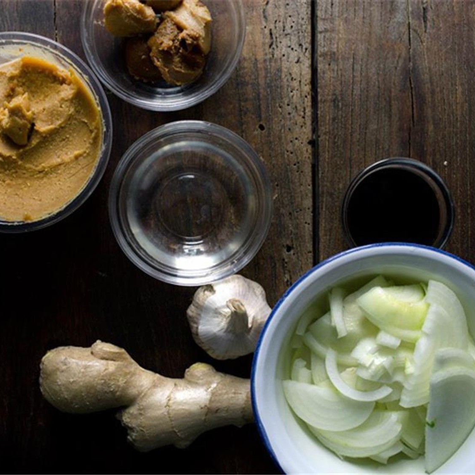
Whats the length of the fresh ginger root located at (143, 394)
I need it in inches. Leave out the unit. 6
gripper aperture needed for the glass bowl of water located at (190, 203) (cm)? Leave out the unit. 11
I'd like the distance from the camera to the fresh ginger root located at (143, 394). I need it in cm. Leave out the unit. 64
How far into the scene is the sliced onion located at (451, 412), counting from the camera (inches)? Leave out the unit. 23
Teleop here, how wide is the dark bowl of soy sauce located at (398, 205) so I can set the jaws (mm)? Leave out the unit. 72
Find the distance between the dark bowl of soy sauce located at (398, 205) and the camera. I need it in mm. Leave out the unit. 647
